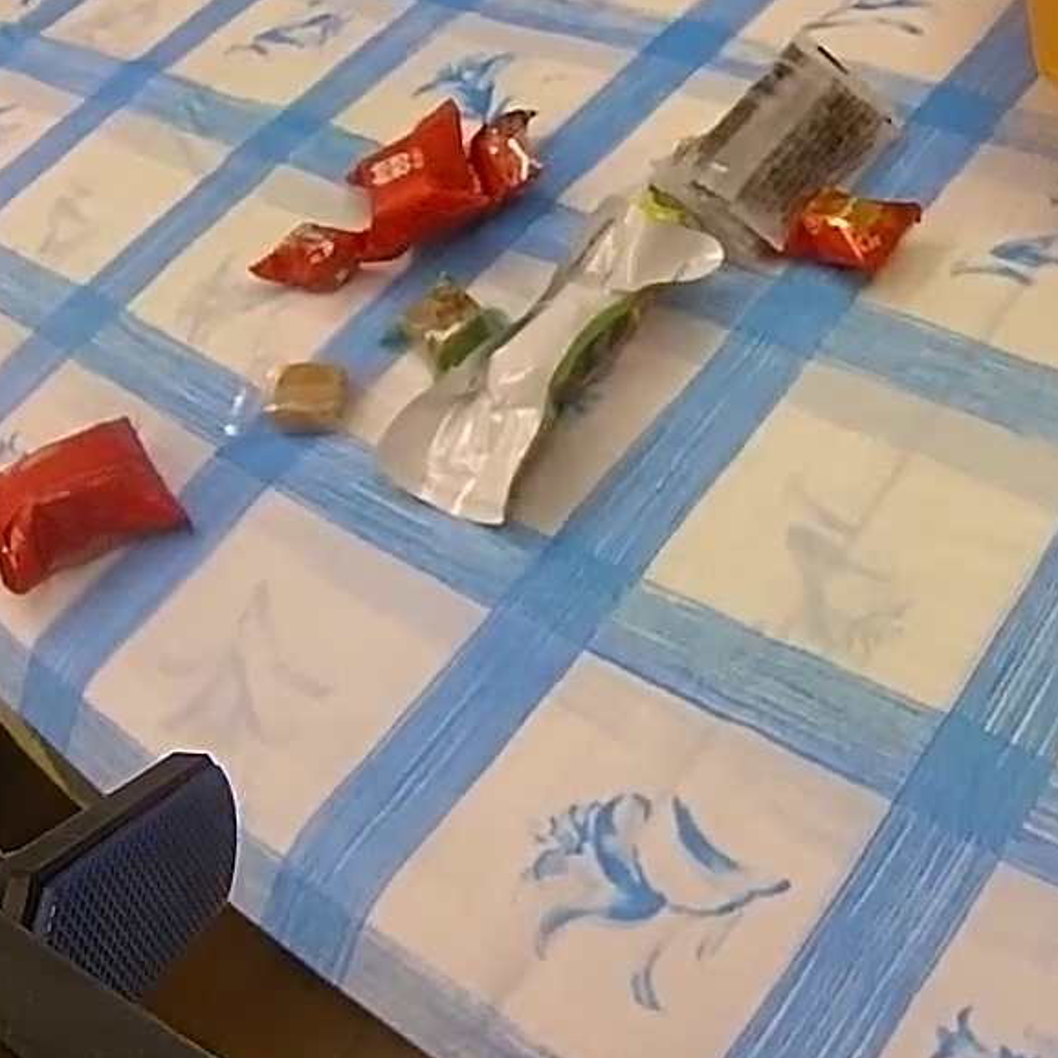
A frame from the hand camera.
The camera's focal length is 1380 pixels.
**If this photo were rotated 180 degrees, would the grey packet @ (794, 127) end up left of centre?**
Yes.

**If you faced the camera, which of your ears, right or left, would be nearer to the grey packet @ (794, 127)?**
Left.

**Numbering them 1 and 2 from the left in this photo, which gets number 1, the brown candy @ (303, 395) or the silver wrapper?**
The brown candy.

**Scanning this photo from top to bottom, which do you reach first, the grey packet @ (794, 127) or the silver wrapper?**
The grey packet.

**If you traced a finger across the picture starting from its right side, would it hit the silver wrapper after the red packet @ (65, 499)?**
No.

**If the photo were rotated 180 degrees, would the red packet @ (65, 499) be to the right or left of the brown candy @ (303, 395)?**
Right.

